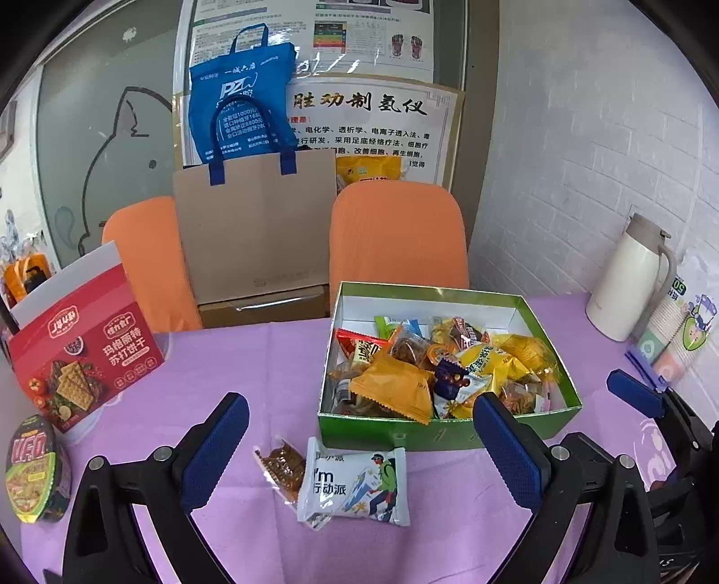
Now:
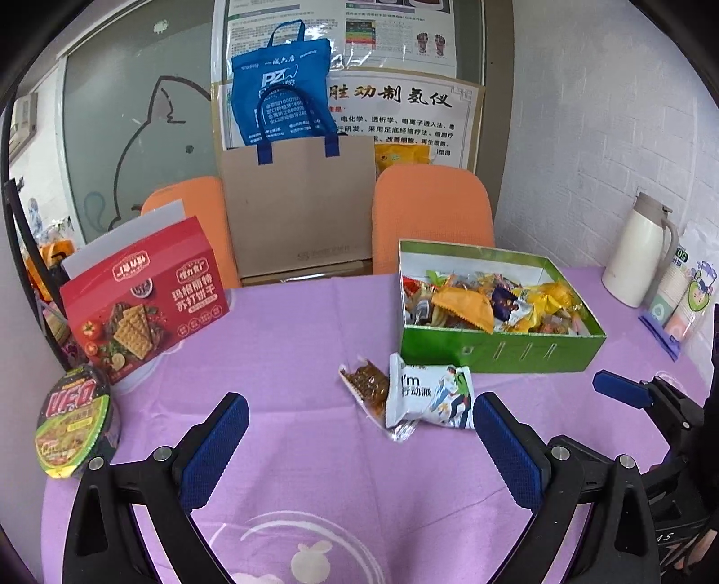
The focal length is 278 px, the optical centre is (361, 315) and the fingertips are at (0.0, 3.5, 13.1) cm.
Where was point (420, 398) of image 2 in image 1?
[332, 496]
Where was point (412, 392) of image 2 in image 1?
[323, 489]
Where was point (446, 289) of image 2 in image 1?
[377, 361]
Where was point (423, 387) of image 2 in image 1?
[337, 484]
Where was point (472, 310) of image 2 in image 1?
[402, 396]
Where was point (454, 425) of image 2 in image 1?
[377, 518]
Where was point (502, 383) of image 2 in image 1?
[446, 463]
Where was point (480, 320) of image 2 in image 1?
[412, 410]
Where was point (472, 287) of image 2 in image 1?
[419, 348]
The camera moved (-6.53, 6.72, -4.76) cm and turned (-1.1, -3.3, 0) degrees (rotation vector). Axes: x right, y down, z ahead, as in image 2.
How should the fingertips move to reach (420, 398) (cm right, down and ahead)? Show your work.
Match in image 1: (332, 496)
Lens distortion: too large to triangulate
Estimated depth ≈ 23.7 cm
Right of the camera ≈ 5.3 cm
Down from the camera ≈ 7.4 cm
From the fingertips = (right, down, depth) - fingertips = (5.3, 7.4, 23.7) - (0.0, 3.5, 13.1) = (5.3, 3.9, 10.6) cm
Would closing now pinch that exact spot? no
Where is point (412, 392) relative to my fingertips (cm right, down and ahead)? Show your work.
Match in image 1: (323, 489)
Lens distortion: too large to triangulate
Estimated depth ≈ 24.1 cm
Right of the camera ≈ 4.6 cm
Down from the camera ≈ 6.9 cm
From the fingertips = (right, down, depth) - fingertips = (4.6, 6.9, 24.1) - (0.0, 3.5, 13.1) = (4.6, 3.4, 11.0) cm
Would closing now pinch that exact spot? no
